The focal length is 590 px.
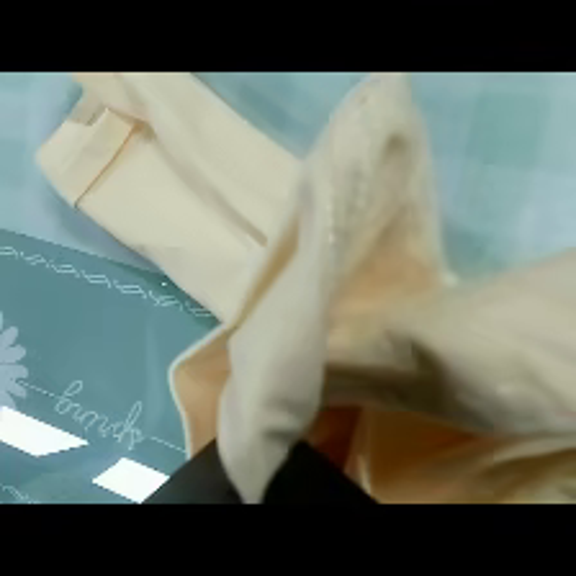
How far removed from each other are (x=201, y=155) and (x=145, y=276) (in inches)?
4.27

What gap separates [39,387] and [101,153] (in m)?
0.220

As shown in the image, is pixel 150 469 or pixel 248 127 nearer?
pixel 248 127

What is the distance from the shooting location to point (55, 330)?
1.719 ft

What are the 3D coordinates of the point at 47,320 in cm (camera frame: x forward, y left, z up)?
(52.7, 18.1, 0.1)

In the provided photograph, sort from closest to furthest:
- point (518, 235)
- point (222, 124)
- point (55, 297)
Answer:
1. point (518, 235)
2. point (222, 124)
3. point (55, 297)

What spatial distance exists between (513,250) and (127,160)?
0.291 meters

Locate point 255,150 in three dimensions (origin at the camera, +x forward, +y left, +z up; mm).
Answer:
(409, -4, 119)

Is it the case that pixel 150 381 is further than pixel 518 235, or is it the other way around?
pixel 150 381

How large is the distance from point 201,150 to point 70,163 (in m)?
0.127

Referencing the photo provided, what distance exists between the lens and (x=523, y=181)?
0.338 m

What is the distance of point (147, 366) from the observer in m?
0.484

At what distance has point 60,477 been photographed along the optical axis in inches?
21.32

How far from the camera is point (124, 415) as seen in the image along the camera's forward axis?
0.502 meters

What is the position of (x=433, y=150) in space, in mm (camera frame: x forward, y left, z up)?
(357, -111, 104)

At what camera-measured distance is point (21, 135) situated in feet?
1.661

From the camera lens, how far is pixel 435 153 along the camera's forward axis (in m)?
0.357

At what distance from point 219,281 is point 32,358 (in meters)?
0.216

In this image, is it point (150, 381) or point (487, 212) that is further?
point (150, 381)

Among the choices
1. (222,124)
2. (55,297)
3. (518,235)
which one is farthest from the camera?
(55,297)

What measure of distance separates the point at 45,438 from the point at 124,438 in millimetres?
93

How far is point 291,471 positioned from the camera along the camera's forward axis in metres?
0.149

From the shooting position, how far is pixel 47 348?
1.742ft
